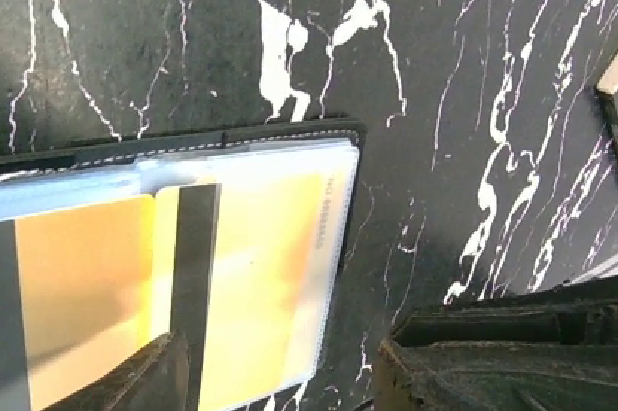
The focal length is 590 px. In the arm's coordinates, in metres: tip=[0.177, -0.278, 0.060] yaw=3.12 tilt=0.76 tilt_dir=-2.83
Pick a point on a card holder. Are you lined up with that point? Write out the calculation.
Card holder: pixel (216, 213)
Going straight down, the gripper lands at: (199, 285)
Gap right in the picture ≈ 0.009 m
Gap up in the picture ≈ 0.021 m
Picture right, in the arm's axes = (cos(yaw), sin(yaw)) = (cos(3.12), sin(3.12)) = (-1.000, 0.022)
Picture up, in the arm's axes = (-sin(yaw), cos(yaw)) = (-0.022, -1.000)
Move = gap right * picture right + gap up * picture up = 0.009 * (-1.000, 0.022) + 0.021 * (-0.022, -1.000) = (-0.009, -0.021) m
New position = tip + move = (0.177, -0.278) + (-0.009, -0.021) = (0.168, -0.299) m
Length of the move = sqrt((-0.009)^2 + (-0.021)^2) = 0.023 m
Lined up (within 0.02 m)? 0.023 >= 0.02, so no
